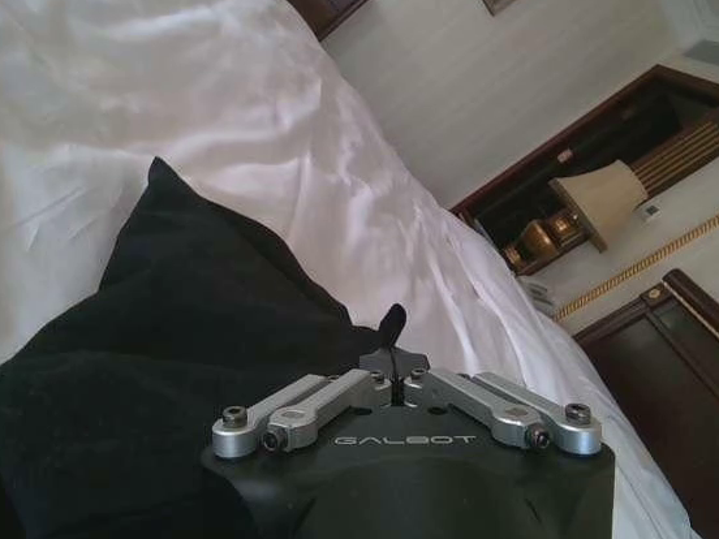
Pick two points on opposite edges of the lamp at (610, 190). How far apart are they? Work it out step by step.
True size: about 32.2 cm
Edge pixels: (577, 215), (634, 174)
Apparent size = sqrt((634 - 577)^2 + (215 - 174)^2) = 70 px
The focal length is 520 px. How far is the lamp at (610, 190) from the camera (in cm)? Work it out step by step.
Depth = focal length * true size / apparent size = 520 * 32.2 / 70 = 239.2 cm
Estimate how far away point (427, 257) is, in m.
0.990
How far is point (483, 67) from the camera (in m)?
3.349
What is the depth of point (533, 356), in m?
0.991
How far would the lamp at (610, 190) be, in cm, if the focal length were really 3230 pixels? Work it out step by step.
Depth = focal length * true size / apparent size = 3230 * 32.2 / 70 = 1485.8 cm
